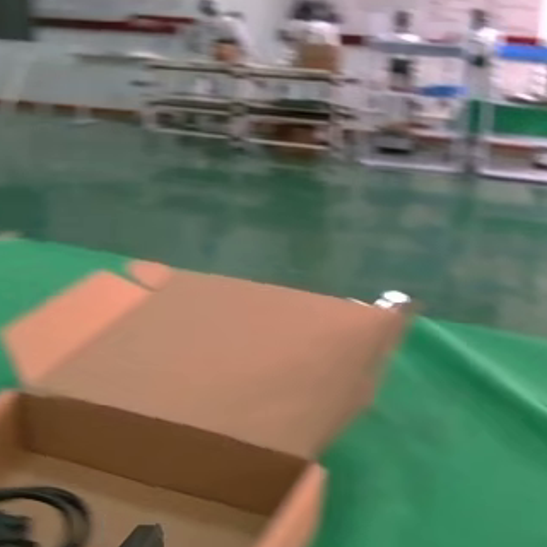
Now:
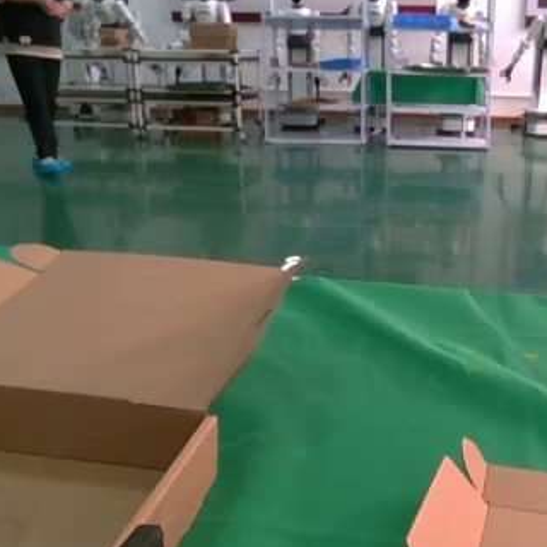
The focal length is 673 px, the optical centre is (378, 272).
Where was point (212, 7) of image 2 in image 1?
[318, 28]
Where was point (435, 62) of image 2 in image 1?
[534, 94]
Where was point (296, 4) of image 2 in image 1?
[400, 29]
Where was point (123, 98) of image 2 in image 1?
[227, 110]
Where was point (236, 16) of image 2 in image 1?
[341, 38]
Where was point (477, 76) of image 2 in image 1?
out of view
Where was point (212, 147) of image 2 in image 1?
[306, 164]
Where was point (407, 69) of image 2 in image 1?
[506, 99]
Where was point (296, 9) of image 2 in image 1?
[400, 34]
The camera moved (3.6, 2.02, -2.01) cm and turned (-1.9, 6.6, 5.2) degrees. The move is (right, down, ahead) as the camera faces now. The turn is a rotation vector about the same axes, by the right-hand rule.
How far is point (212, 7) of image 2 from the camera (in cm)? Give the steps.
In image 1: (318, 28)
Lens distortion: small
With the camera's turn undone = (318, 28) rotated by (1.9, -6.6, -5.2) degrees = (214, 8)
Parallax in x = 214 - 212 = 2 px, too small to triangulate
Depth ~ 534.2 cm
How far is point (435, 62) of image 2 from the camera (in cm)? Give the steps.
In image 1: (534, 94)
Lens distortion: small
With the camera's turn undone = (534, 94) rotated by (1.9, -6.6, -5.2) degrees = (438, 64)
Parallax in x = 438 - 435 = 3 px, too small to triangulate
Depth ~ 541.9 cm
